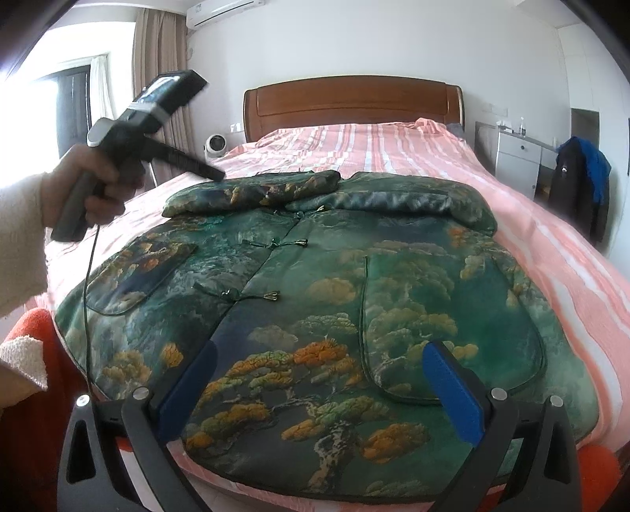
Seen from the camera, of the small white fan located at (215,145) and the large green padded jacket located at (315,299) the further one is the small white fan.
Looking through the camera, the wooden headboard located at (350,102) is about 1.62 m away.
The nearer to the camera, of the surface at (317,317) and the surface at (207,100), is the surface at (317,317).
In this image, the depth of the surface at (331,289) is roughly 0.19 m.
Relative to the camera, the surface at (358,141) sits at a depth of 1.39 m.
The camera is separated from the surface at (330,249) by 0.25 m.
The distance from the camera to the surface at (341,97) is 1.61 m.
